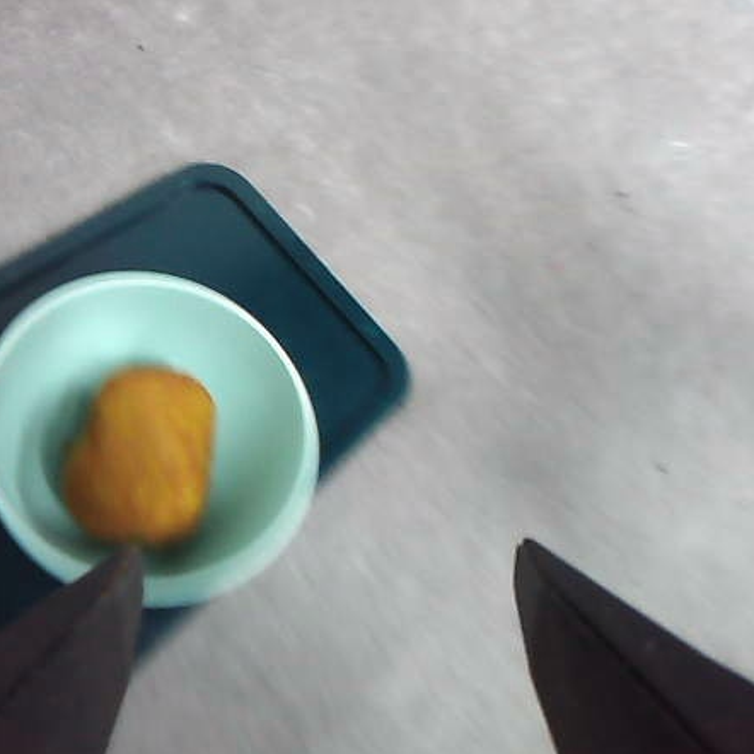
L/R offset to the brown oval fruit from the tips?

Left: 73 mm

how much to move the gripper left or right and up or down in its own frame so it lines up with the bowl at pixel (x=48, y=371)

Left: 113 mm, down: 34 mm

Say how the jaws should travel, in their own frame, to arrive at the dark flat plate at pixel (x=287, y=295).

Left: 24 mm, down: 27 mm, forward: 281 mm

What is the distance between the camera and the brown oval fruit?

290 mm

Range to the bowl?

308 mm

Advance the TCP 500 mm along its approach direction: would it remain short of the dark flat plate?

No

